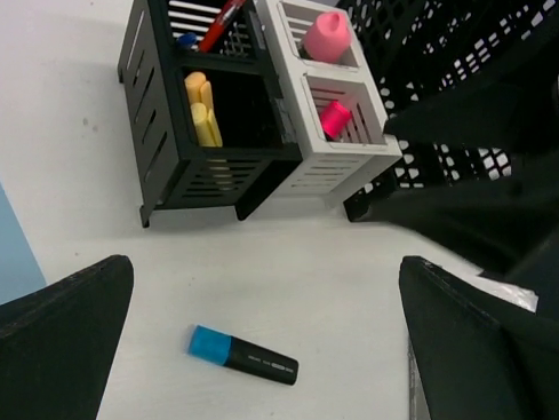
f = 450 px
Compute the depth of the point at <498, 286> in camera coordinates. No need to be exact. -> Looks like 0.60 m.
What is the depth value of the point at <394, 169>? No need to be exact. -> Estimated at 0.59 m.
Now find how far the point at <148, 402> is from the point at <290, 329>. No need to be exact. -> Approximately 0.15 m.
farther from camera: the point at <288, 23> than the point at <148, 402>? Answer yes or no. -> yes
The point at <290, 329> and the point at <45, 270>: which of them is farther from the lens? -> The point at <290, 329>, it's more distant.
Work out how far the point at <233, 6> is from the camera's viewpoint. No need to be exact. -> Looks like 0.41 m.
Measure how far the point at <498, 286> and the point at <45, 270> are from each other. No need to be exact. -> The distance is about 0.55 m.
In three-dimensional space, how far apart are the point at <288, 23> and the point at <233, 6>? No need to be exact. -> Looks like 0.06 m.
